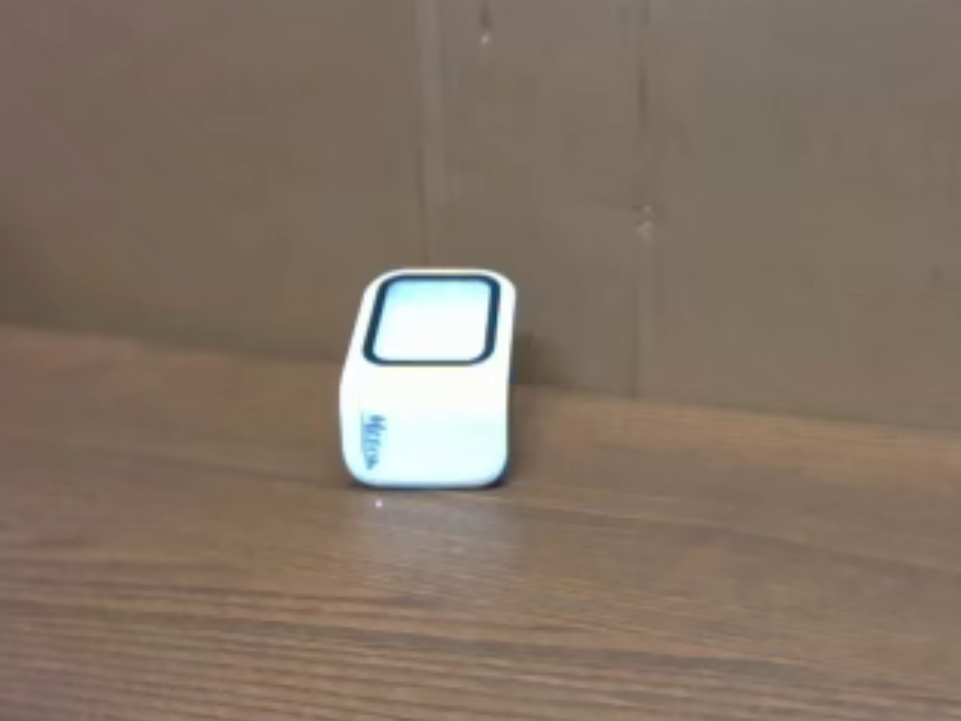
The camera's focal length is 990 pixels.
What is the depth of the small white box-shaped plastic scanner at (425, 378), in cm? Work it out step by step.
Actual size ≈ 8.7 cm
Edge pixels: (344, 378), (507, 378)
Size in the image = 507 - 344 = 163 px
Distance from the camera = focal length * actual size / size in the image = 990 * 8.7 / 163 = 52.8 cm
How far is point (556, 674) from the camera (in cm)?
39.5
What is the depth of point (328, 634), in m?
0.419
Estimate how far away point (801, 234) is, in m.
0.586
